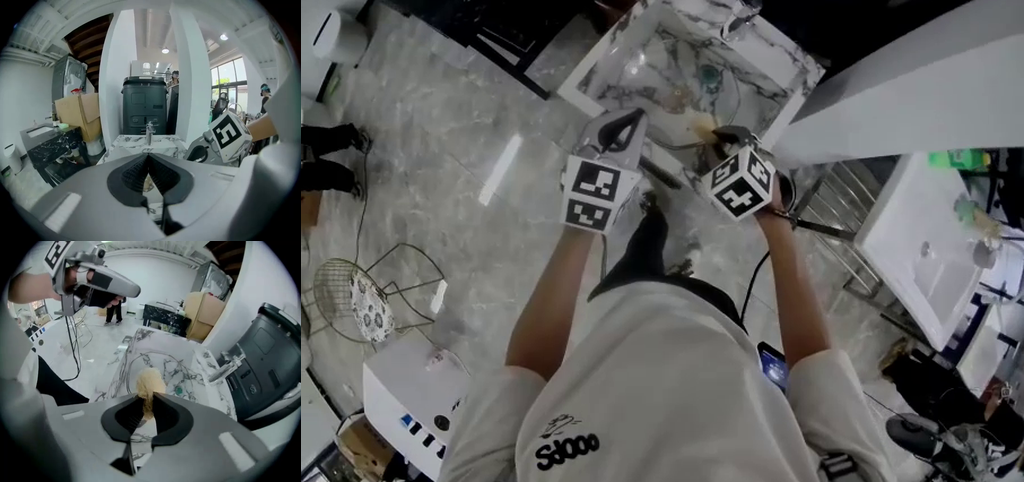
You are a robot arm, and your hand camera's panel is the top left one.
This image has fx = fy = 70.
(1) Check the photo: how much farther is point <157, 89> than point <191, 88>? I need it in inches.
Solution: Approximately 11.9 inches
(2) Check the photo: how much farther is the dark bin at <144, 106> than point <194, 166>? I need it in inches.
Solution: Approximately 28.9 inches
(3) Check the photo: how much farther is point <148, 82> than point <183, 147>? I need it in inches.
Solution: Approximately 14.0 inches
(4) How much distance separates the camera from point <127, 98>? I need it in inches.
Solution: Approximately 30.7 inches
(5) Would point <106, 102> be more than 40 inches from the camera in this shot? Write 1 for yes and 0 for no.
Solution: 0
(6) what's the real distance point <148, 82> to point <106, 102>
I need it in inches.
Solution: Approximately 20.0 inches
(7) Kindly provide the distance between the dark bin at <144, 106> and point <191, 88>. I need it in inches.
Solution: Approximately 19.8 inches
